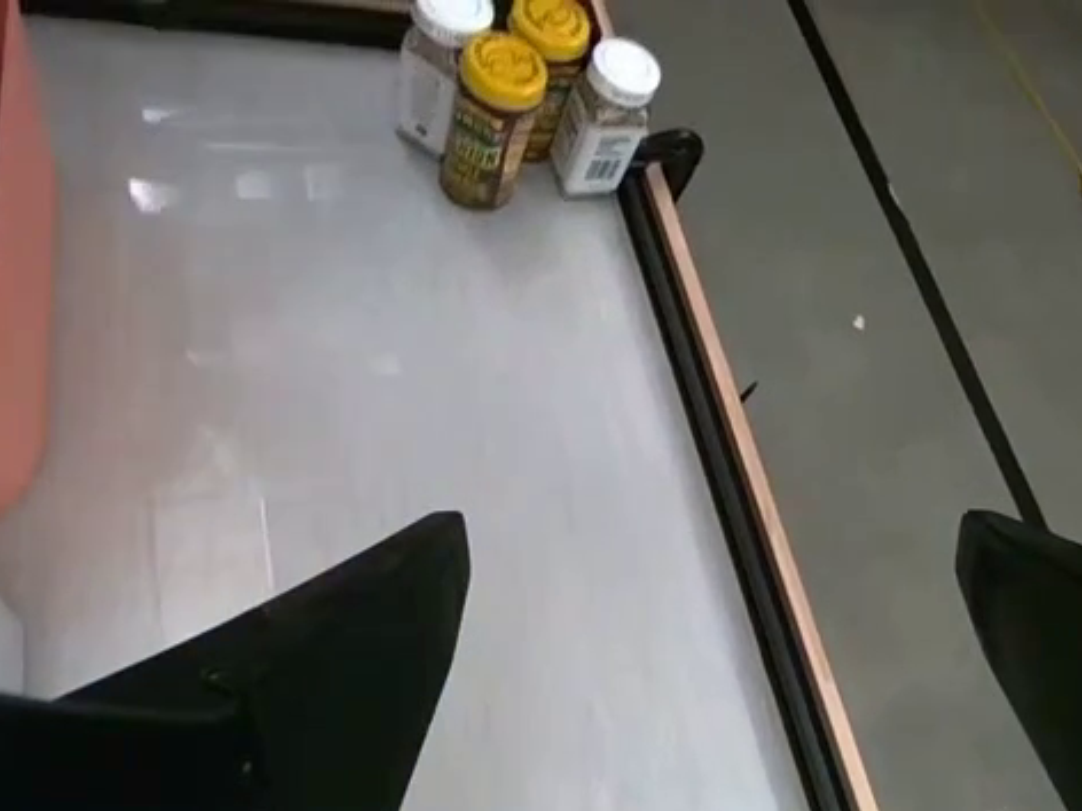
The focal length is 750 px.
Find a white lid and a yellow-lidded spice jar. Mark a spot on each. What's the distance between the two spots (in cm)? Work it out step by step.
White lid: pixel (624, 72), depth ≈ 46.0 cm
Yellow-lidded spice jar: pixel (503, 67), depth ≈ 42.4 cm
Difference across the image ≈ 7.0 cm
Depth difference = 46.0 - 42.4 = 3.6 cm
Distance = √(difference across the image² + depth difference²) = √(7.0² + 3.6²) = 7.9 cm
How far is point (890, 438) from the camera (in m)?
1.685
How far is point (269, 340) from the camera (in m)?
0.422
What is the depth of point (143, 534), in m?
0.359
